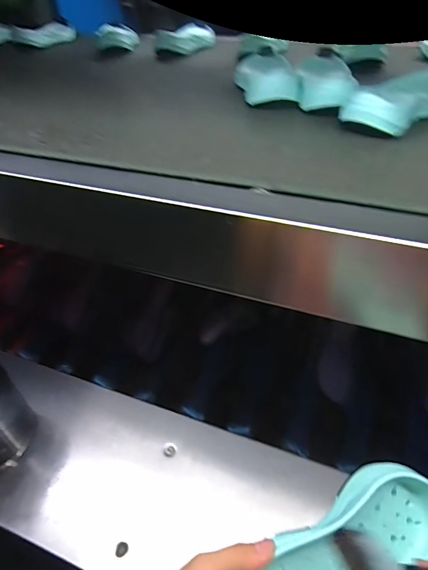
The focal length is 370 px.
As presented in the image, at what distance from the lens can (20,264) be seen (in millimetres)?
1003

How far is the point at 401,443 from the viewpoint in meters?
0.66

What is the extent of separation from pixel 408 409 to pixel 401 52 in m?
0.67

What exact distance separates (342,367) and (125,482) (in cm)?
42.5

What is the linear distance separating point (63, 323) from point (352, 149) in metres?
0.70

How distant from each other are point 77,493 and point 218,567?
0.37 m

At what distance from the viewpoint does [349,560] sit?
285 millimetres

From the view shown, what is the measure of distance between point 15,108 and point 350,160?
1.502 feet

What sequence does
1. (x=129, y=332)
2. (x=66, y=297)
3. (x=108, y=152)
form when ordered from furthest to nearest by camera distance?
(x=66, y=297) > (x=129, y=332) > (x=108, y=152)

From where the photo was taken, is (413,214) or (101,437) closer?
(413,214)

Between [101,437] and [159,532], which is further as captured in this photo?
[101,437]

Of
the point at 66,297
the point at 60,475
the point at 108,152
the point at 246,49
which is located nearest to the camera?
the point at 108,152

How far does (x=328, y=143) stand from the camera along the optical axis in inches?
16.48

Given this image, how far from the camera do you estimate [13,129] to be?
18.40 inches

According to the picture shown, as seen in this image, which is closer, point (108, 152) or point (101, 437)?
point (108, 152)

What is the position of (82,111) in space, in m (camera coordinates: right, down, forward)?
(-0.186, -0.246, 0.524)

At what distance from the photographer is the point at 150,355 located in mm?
786

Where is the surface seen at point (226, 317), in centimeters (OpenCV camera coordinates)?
(2.6, 6.7, 77.3)

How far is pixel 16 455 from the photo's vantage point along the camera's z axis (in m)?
0.58

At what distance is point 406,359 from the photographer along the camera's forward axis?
69.1cm

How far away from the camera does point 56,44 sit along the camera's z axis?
92.0 centimetres

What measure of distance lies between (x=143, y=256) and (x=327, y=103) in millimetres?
371

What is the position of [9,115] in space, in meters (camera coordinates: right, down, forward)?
(-0.277, -0.231, 0.502)
